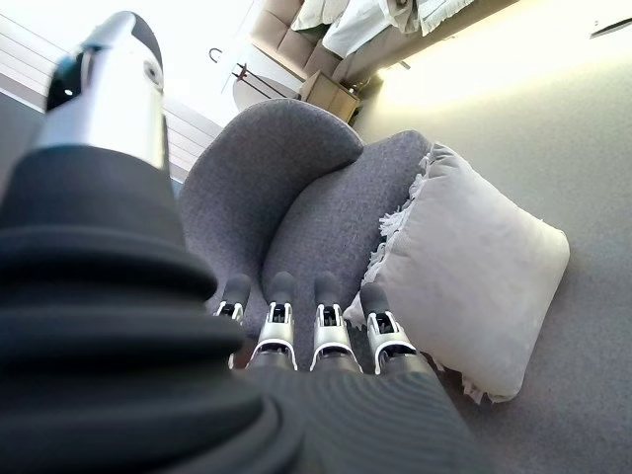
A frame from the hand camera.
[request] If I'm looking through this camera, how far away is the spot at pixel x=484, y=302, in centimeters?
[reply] 57.2 cm
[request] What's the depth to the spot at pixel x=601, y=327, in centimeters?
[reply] 57.5 cm
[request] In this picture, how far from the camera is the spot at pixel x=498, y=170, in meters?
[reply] 0.935 m
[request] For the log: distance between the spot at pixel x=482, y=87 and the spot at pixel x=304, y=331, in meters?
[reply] 1.126 m
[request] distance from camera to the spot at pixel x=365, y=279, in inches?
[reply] 25.5 in
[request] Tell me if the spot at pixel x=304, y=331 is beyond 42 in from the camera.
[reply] No
